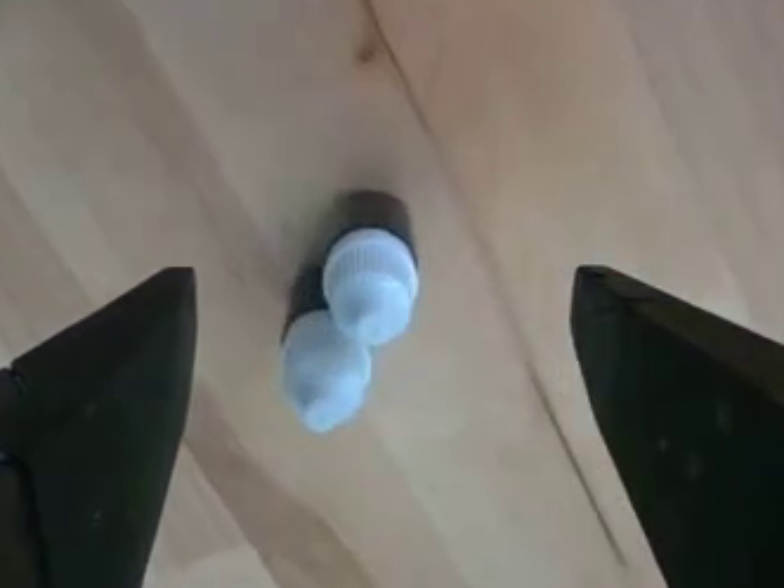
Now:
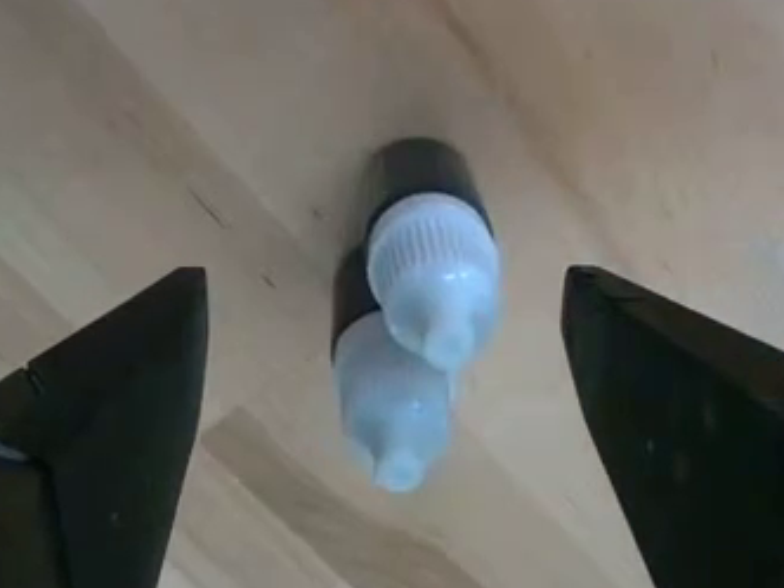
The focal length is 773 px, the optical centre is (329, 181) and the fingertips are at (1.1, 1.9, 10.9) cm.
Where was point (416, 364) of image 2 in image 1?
[348, 345]
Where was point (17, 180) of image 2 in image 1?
[65, 163]
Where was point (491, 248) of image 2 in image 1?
[415, 277]
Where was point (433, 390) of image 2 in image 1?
[356, 366]
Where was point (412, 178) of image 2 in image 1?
[368, 218]
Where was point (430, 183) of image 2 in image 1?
[381, 223]
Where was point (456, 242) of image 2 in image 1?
[394, 265]
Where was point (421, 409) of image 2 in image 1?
[344, 378]
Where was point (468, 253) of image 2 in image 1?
[400, 275]
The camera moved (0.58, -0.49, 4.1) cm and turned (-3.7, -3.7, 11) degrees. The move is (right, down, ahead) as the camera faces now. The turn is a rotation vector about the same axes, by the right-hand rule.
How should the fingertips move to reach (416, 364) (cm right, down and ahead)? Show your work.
Match in image 1: (348, 345)
Lens distortion: small
Without the rotation = (348, 345) rotated by (3.7, 3.7, -11) degrees = (423, 283)
Shift in y = 283 - 364 = -81 px
Pixels from centre = 283 - 181 = 102 px
Depth = (focal length * move down - pixels from centre * move ahead) / shift = (773 * (-0.49) - 102 * 4.1) / (-81) = (-378.77 - 418.2) / (-81) = -796.97 / (-81) = 9.8 cm
Right of the camera = (x - centre x) * depth / focal length = (416 - 329) * 9.8 / 773 = 1.1 cm
Down from the camera = (y - centre y) * depth / focal length = (364 - 181) * 9.8 / 773 = 2.3 cm
From the fingertips = (right, down, depth) - fingertips = (1.1, 2.3, 9.8) - (1.1, 1.9, 10.9) = (0.0, 0.4, -1.1) cm
Between the fingers? yes
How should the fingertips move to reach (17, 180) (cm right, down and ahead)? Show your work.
Match in image 1: (65, 163)
Lens distortion: small
Without the rotation = (65, 163) rotated by (3.7, 3.7, -11) degrees = (116, 159)
Shift in x = 116 - 17 = 99 px
Pixels from centre = 116 - 329 = -213 px
Depth = (focal length * move right - pixels from centre * move ahead) / shift = (773 * 0.58 - (-213) * 4.1) / 99 = (448.34 - (-873.3)) / 99 = 1321.64 / 99 = 13.3 cm
Right of the camera = (x - centre x) * depth / focal length = (17 - 329) * 13.3 / 773 = -5.4 cm
Down from the camera = (y - centre y) * depth / focal length = (180 - 181) * 13.3 / 773 = 0.0 cm
From the fingertips = (right, down, depth) - fingertips = (-5.4, 0.0, 13.3) - (1.1, 1.9, 10.9) = (-6.5, -1.9, 2.4) cm
Between the fingers? no
